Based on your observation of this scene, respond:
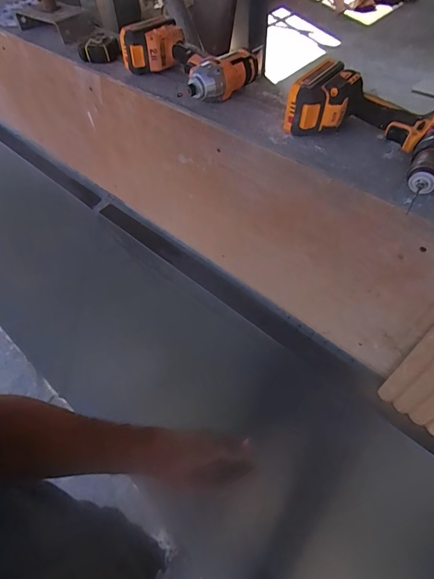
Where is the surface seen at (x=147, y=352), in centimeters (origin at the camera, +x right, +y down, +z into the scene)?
(-41.7, 37.1, 215.6)

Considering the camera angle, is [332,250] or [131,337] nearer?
[332,250]

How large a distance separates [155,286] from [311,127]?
5.025 feet

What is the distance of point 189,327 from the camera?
208.0 cm

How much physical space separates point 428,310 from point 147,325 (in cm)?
178.9

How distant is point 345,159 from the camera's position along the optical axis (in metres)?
0.498

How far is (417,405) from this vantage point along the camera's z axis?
612mm

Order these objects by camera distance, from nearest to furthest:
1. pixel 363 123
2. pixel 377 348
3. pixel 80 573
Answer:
pixel 80 573 < pixel 363 123 < pixel 377 348

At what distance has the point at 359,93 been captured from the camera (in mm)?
497

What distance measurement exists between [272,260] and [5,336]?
159.1 centimetres

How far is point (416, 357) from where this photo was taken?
1.816 ft

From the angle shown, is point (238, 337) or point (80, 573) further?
point (238, 337)

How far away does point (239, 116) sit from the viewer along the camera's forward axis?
1.926 feet

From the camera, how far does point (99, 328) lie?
213.2 cm

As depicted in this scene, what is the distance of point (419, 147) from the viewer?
1.451ft

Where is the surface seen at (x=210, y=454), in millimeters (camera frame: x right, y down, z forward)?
(-8, 217, 484)

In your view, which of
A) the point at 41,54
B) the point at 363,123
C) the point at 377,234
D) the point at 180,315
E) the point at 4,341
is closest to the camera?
the point at 377,234

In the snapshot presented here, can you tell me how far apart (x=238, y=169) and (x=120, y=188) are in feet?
1.715

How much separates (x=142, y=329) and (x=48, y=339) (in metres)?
0.538

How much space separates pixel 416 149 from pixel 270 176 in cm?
20.2

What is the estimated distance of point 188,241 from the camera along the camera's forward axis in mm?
903

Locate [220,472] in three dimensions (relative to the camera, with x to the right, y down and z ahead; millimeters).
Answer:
(4, 246, 496)

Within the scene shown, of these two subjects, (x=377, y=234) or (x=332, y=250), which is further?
(x=332, y=250)
